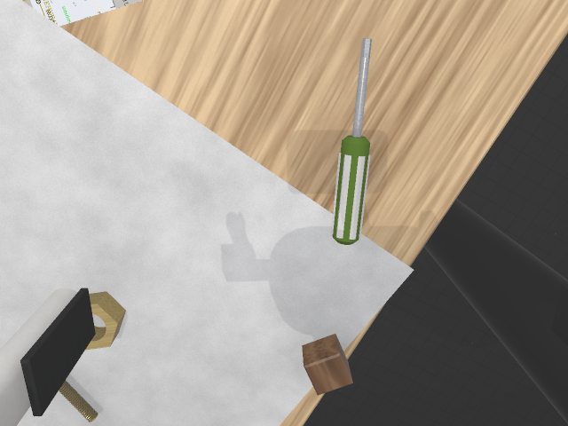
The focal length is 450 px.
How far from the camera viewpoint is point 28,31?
0.827 ft

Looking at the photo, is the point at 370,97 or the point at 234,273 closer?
the point at 370,97

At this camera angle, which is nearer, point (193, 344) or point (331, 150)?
point (331, 150)

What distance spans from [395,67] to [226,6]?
0.101m

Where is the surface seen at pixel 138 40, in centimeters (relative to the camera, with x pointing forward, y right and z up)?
(25.4, -8.2, 9.8)

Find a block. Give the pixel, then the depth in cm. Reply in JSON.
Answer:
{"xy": [327, 364], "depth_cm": 29.1}

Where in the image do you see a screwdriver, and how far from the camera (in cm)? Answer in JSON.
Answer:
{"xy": [353, 167], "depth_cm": 26.0}

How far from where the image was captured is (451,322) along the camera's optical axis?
3.617ft

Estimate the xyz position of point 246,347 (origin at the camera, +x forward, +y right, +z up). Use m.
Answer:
(0.316, -0.026, -0.094)

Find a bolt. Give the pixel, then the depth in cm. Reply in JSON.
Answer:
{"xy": [78, 402], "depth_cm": 31.5}

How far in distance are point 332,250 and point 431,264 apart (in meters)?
0.828

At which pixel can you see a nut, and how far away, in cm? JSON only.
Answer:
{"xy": [109, 315], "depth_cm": 28.8}

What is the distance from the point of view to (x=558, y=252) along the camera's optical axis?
3.440 ft

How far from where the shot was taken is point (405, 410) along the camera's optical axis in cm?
118.2

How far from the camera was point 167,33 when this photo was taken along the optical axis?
0.253 metres

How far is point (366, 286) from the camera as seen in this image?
0.303 meters

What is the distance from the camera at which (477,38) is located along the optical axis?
256mm

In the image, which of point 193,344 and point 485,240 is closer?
point 193,344

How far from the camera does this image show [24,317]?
307mm

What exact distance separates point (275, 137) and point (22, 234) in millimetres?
174

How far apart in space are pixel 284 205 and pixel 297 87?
0.237ft
